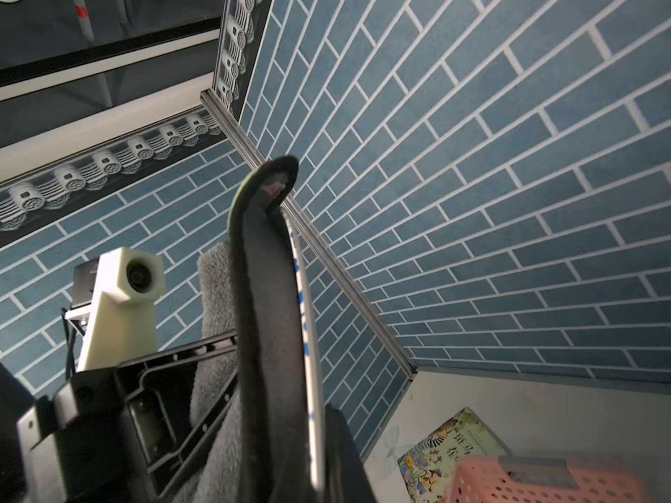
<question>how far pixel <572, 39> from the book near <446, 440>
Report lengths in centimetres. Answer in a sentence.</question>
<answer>The direct distance between pixel <572, 39> and the book near <446, 440> works out to 62.8cm.</answer>
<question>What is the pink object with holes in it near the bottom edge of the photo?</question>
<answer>It looks like a pink plastic basket.</answer>
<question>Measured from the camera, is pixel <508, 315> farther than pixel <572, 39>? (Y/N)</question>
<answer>Y</answer>
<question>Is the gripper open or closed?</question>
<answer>The gripper appears to be closed, though its jaws are seen edge-on and it is hard to be certain.</answer>
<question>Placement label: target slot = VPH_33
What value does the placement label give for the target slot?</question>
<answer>The label gives the target slot as VPH_33.</answer>
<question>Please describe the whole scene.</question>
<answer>The camera looks at a tilted view of a corner with blue brick-patterned walls and white lines between the bricks. A dark gripper with grey fuzzy material reaches in from the lower left, next to a pale device with a lens. On the white surface below are a colourful illustrated book or booklet and a pink plastic basket.</answer>
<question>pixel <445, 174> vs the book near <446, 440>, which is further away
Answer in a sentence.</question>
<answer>Out of pixel <445, 174> and the book near <446, 440>, the one further from the camera is the book near <446, 440>.</answer>
